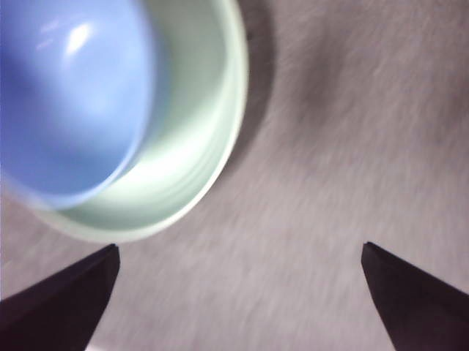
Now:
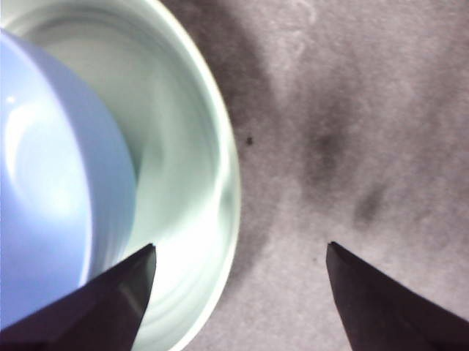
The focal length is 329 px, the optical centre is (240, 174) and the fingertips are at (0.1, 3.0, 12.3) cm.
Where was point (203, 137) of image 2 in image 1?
[217, 44]
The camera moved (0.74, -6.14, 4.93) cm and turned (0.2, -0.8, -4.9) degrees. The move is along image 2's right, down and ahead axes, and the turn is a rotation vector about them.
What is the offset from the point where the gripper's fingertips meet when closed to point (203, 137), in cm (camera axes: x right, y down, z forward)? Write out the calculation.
Same point in image 1: (217, 44)
Lens distortion: small
With the camera's turn undone = (217, 44) rotated by (-0.2, 0.8, 4.9) degrees = (233, 44)
Parallax in y = 44 − 137 = -93 px
Pixels from centre = 44 − 174 = -130 px
Depth = (focal length × move down − pixels from centre × move ahead) ÷ parallax = (329 × (-6.14) − (-130) × 4.93) ÷ (-93) = (-2020.06 − (-640.9)) ÷ (-93) = -1379.16 ÷ (-93) = 14.8 cm
Right of the camera = (x − centre x) × depth ÷ focal length = (203 − 240) × 14.8 ÷ 329 = -1.7 cm
Down from the camera = (y − centre y) × depth ÷ focal length = (137 − 174) × 14.8 ÷ 329 = -1.7 cm
Offset = (right, down, depth) − fingertips = (-1.7, -1.7, 14.8) − (0.1, 3.0, 12.3) = (-1.8, -4.7, 2.5) cm
Would closing now pinch that exact spot? no
